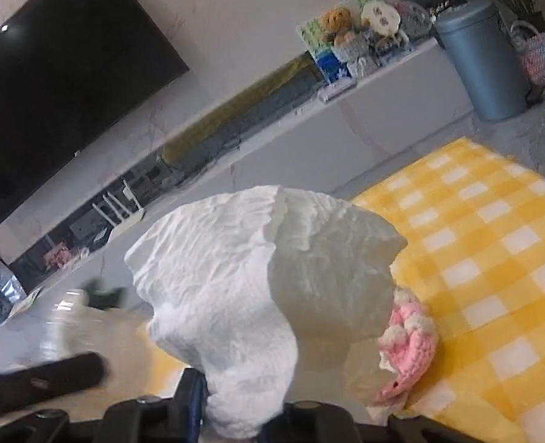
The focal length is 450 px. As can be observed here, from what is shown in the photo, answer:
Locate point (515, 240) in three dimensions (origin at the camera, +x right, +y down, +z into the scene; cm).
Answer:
(20.9, 1.1, 35.4)

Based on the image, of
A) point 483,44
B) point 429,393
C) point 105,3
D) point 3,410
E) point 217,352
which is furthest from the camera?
point 105,3

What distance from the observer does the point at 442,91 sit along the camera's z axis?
1.640 meters

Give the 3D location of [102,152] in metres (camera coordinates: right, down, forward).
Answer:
(-0.766, -0.325, 1.969)

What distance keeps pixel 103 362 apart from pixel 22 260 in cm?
232.3

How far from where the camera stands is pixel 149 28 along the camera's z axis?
1.665m

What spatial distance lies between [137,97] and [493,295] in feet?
5.643

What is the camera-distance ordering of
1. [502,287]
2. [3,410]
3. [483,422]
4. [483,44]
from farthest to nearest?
[483,44] > [502,287] > [483,422] > [3,410]

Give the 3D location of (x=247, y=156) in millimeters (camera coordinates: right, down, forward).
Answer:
(-94, -249, 1741)

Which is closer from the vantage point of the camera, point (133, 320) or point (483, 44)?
point (133, 320)

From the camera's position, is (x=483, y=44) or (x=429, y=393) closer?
(x=429, y=393)

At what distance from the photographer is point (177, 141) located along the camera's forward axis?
1.974m

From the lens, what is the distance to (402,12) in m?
1.721

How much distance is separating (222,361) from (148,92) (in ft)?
5.980

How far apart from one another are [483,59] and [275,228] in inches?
62.10

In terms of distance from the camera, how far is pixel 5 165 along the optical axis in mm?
1861

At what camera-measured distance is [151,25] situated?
1.660m

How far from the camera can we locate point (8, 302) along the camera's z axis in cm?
211.9

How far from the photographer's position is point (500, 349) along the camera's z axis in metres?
0.275

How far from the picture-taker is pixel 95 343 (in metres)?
0.221

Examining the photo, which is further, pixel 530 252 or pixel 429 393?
pixel 530 252

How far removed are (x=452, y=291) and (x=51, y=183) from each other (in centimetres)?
206.7

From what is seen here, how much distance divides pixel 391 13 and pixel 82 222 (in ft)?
5.542
